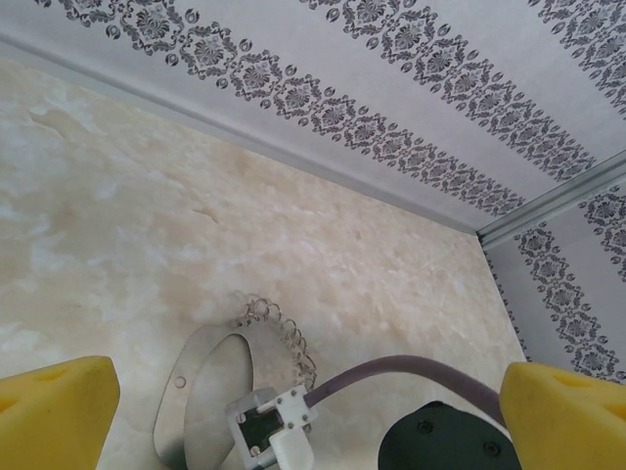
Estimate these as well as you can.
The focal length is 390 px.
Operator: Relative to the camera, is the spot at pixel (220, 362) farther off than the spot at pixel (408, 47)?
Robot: no
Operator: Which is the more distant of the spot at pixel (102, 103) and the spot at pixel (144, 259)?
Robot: the spot at pixel (102, 103)
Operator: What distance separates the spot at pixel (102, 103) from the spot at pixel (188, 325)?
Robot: roughly 9.6 in
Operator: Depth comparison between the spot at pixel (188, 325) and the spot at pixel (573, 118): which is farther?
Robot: the spot at pixel (573, 118)
